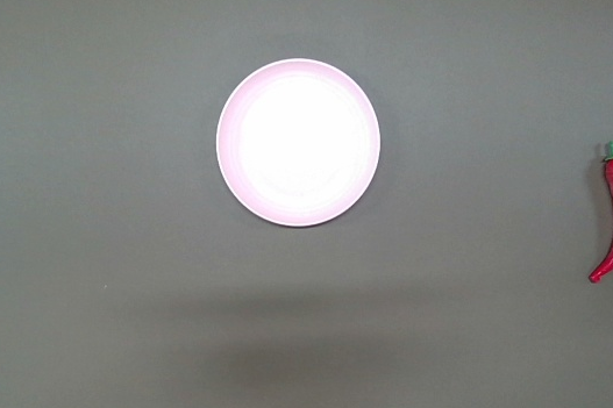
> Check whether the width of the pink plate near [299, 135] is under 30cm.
yes
